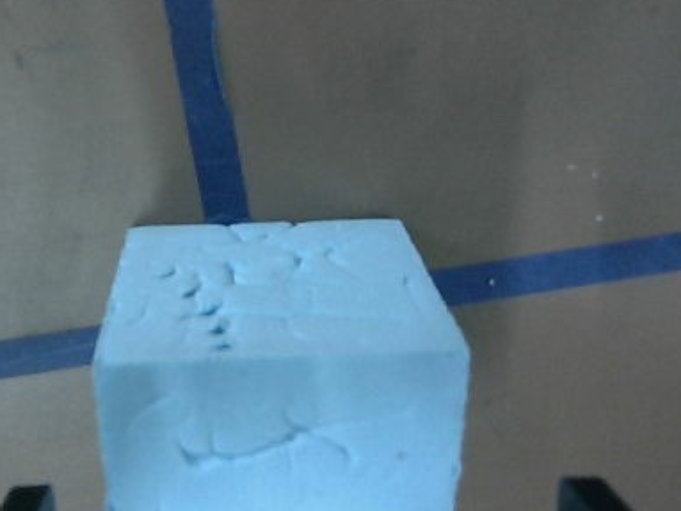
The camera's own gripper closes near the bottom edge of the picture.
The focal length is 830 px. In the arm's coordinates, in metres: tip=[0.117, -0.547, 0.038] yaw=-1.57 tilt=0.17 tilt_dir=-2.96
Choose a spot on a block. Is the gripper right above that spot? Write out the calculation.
Block: at (281, 435)
Where the gripper would land: (300, 499)
Offset right in the picture: about -0.005 m
Offset up in the picture: about 0.026 m
Picture right, in the arm's axes = (cos(yaw), sin(yaw)) = (cos(-1.57), sin(-1.57)) = (0.001, -1.000)
Picture up, in the arm's axes = (-sin(yaw), cos(yaw)) = (1.000, 0.001)
Move = offset right * picture right + offset up * picture up = -0.005 * (0.001, -1.000) + 0.026 * (1.000, 0.001) = (0.026, 0.005) m
New position = tip + move = (0.117, -0.547) + (0.026, 0.005) = (0.143, -0.542) m
Length of the move = sqrt(0.026^2 + 0.005^2) = 0.026 m
Lined up (within 0.02 m)? 0.026 >= 0.02, so no
